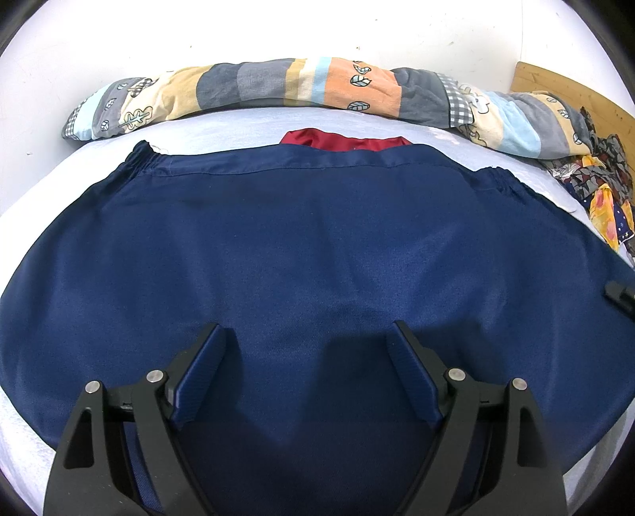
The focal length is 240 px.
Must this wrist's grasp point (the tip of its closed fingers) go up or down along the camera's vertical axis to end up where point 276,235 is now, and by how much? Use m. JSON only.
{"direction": "up", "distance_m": 0.049}

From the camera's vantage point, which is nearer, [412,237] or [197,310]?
[197,310]

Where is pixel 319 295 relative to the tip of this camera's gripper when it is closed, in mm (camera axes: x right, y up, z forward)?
(7, 17, -12)

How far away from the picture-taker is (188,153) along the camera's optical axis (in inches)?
11.64

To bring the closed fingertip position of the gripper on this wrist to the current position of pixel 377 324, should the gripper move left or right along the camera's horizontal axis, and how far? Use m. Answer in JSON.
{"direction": "right", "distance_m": 0.035}

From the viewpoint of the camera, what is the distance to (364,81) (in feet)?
1.322

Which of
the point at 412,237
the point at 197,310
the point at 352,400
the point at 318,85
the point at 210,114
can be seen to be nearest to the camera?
the point at 352,400

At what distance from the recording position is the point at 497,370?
90mm

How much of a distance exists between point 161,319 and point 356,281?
105 millimetres

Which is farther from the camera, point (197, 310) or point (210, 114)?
point (210, 114)

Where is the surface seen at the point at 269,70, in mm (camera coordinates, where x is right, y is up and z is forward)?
(-80, 409, 408)

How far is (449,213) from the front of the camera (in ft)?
0.477

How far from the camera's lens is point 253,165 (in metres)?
0.195

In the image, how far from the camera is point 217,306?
0.115 meters

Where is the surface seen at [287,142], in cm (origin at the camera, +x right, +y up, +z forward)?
(-2.0, 12.4, 23.7)

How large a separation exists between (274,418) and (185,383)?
0.137 ft

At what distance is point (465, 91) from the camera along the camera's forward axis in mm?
376

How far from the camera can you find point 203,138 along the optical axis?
343mm

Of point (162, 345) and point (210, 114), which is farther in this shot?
point (210, 114)

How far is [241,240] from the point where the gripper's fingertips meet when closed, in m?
0.060

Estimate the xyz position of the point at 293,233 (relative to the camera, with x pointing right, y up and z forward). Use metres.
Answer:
(-0.007, 0.015, 0.141)

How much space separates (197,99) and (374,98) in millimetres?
405

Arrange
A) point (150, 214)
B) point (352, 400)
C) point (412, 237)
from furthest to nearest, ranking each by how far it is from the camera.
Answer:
point (150, 214) → point (412, 237) → point (352, 400)

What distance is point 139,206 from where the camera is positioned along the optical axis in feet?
0.537

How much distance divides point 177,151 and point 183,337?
31.8cm

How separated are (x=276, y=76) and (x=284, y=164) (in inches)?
15.18

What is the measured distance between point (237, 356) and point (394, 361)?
0.071m
